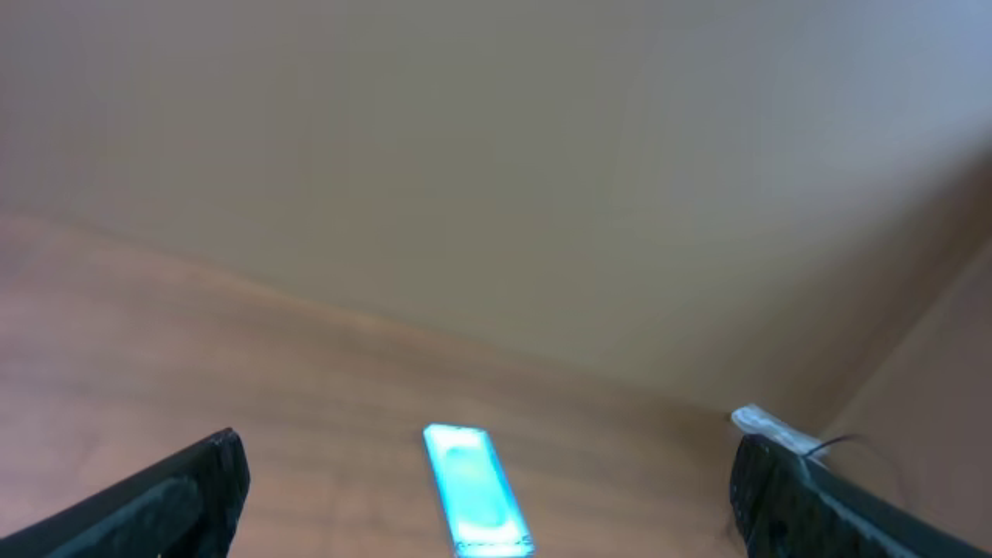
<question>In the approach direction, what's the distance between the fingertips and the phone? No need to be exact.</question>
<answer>Approximately 22 cm</answer>
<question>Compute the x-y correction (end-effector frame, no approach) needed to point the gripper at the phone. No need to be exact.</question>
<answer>1 cm to the left, 30 cm down</answer>
